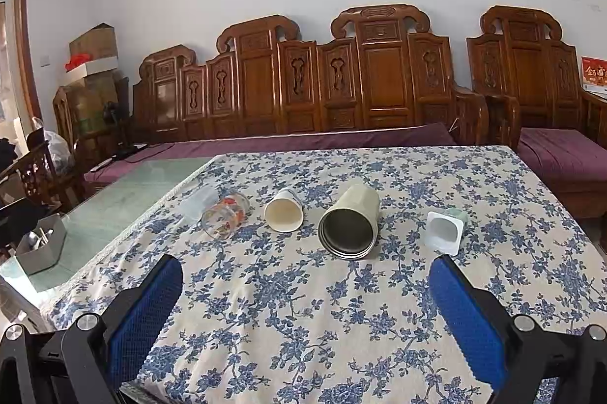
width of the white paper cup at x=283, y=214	7.9 centimetres
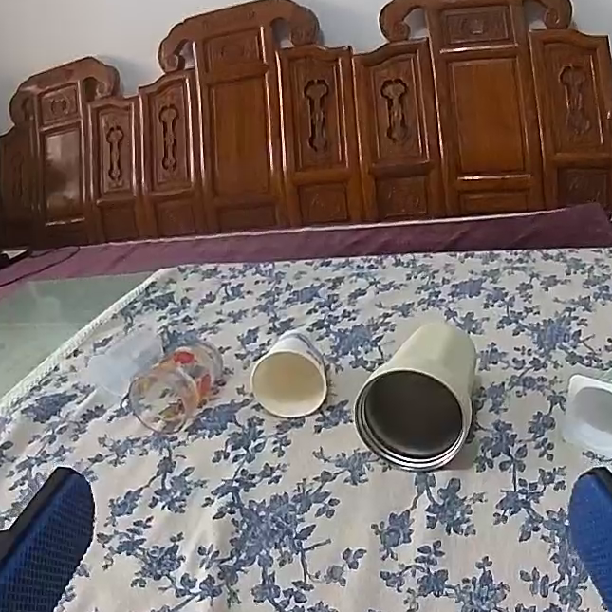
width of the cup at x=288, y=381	7.3 centimetres
